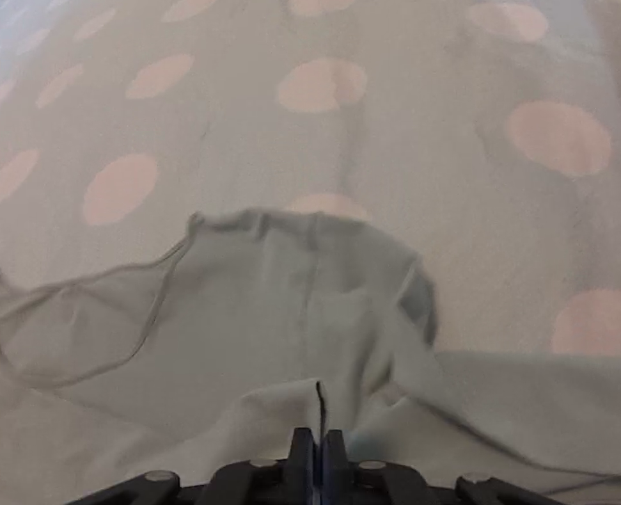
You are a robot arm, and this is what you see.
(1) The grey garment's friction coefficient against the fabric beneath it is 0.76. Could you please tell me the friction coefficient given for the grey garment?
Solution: 0.76
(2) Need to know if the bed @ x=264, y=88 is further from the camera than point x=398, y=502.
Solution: yes
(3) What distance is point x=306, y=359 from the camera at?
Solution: 0.252 m
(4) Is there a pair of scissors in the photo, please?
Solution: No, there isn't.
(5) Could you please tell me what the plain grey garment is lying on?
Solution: A polka-dot fabric surface
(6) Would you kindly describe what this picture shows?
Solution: A black gripper is holding part of a plain grey garment that lies on a greyish fabric with pale pink dots.
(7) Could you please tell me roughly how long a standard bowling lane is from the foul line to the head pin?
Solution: It is about 18.3 metres (60 feet) long.
